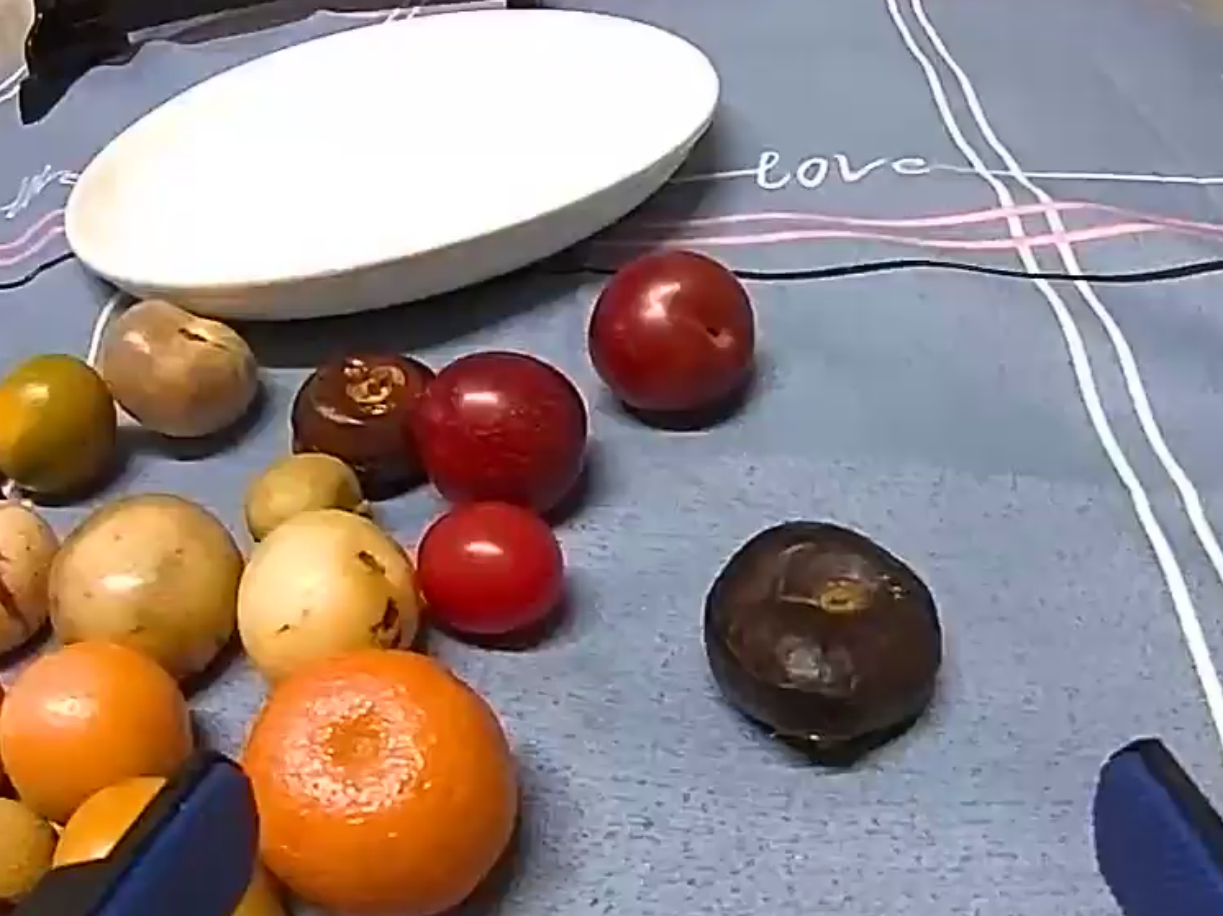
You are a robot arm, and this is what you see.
(1) Starting a slow downward pan at the top of the picture, which would a viewer see before the other: the wrinkled dark brown-purple round fruit at x=817, y=628 or the large orange at x=379, y=769?
Solution: the wrinkled dark brown-purple round fruit
(2) If the wrinkled dark brown-purple round fruit at x=817, y=628 is pushed straight away from the large orange at x=379, y=769, which way does the wrinkled dark brown-purple round fruit at x=817, y=628 slide in the image, left or right?
Solution: right
